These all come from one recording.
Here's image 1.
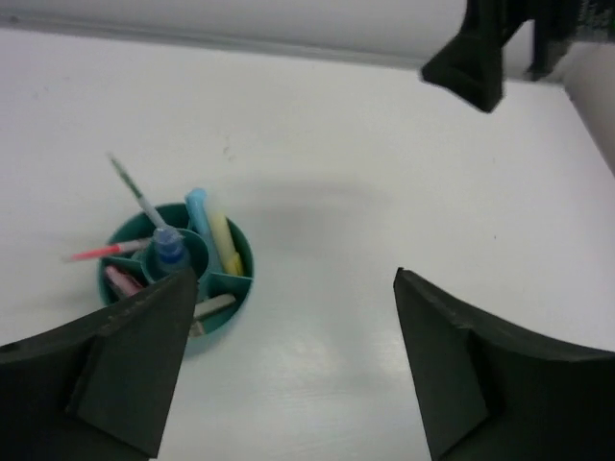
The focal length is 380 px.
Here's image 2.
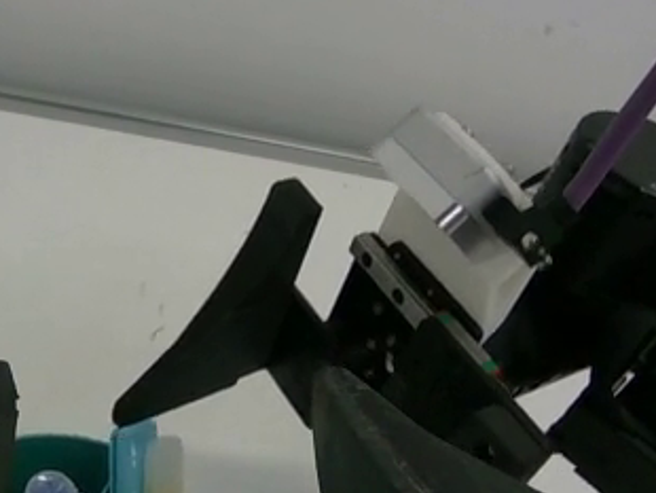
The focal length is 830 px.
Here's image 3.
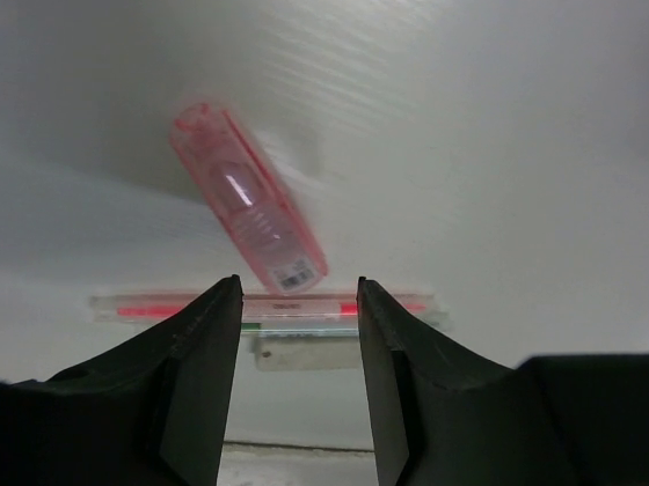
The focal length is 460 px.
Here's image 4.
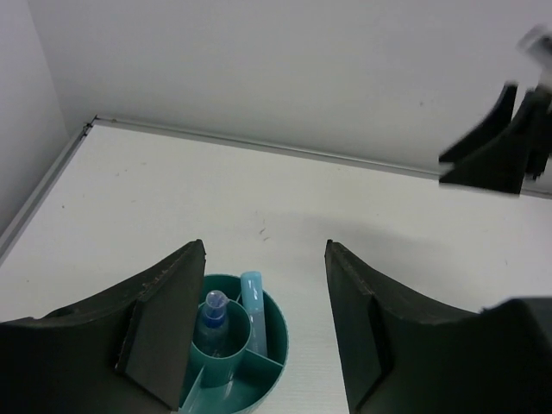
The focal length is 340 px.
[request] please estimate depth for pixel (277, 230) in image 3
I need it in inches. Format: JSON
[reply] {"result_in": 6.6}
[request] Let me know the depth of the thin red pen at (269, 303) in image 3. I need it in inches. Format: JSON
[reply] {"result_in": 7.8}
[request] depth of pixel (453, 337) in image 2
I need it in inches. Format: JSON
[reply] {"result_in": 11.2}
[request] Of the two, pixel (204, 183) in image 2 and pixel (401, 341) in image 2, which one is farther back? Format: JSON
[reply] {"result": "pixel (204, 183) in image 2"}
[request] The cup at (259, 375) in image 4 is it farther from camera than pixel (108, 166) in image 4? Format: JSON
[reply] {"result": false}
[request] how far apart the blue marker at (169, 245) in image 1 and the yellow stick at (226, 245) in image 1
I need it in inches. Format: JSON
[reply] {"result_in": 3.2}
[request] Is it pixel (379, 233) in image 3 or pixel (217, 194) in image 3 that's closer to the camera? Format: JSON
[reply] {"result": "pixel (217, 194) in image 3"}
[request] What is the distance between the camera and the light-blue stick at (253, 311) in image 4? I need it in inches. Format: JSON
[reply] {"result_in": 14.5}
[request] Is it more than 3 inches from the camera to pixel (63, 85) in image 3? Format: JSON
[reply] {"result": true}
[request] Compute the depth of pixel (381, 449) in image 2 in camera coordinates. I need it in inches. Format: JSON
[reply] {"result_in": 4.1}
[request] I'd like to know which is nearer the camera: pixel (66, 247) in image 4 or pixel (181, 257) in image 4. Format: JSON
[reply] {"result": "pixel (181, 257) in image 4"}
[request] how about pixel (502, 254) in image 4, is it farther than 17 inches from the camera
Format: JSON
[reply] {"result": true}
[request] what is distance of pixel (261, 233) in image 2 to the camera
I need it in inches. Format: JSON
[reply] {"result_in": 12.8}
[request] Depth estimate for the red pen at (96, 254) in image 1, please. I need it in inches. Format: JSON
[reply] {"result_in": 13.9}
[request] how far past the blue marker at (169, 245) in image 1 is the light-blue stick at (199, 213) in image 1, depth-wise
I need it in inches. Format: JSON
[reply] {"result_in": 2.4}
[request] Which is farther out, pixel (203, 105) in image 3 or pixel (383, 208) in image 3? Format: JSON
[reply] {"result": "pixel (383, 208) in image 3"}
